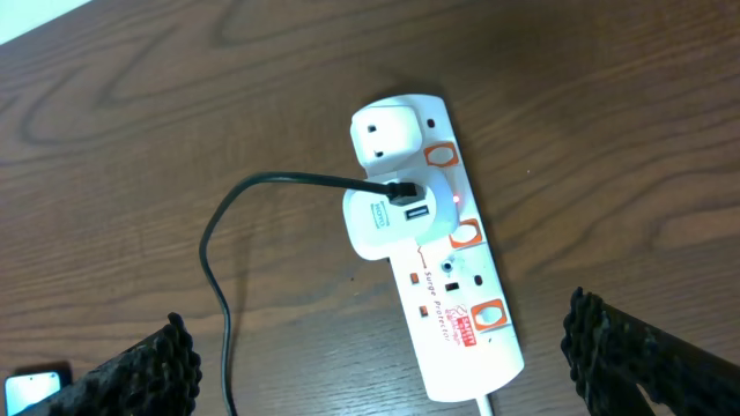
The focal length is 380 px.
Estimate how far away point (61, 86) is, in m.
0.380
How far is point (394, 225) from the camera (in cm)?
22.7
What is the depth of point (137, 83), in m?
0.358
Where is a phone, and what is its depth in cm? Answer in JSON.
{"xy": [29, 387], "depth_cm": 35.3}
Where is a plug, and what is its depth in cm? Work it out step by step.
Location: (386, 224)
Edge pixels: (347, 226), (452, 196)
Size in pixels = sqrt((452 - 347)**2 + (226 - 196)**2) = 109 px
Actual size ~ 6.7 cm
Distance from the camera = focal length * actual size / size in pixels = 380 * 6.7 / 109 = 23.4 cm
